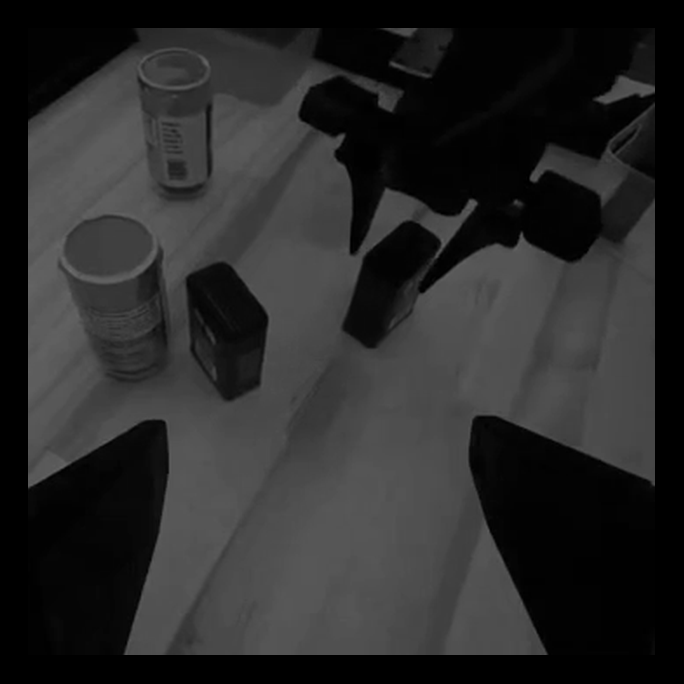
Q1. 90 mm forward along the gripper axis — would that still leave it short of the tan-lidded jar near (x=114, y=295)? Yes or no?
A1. yes

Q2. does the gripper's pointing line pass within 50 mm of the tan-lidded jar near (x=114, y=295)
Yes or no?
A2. no

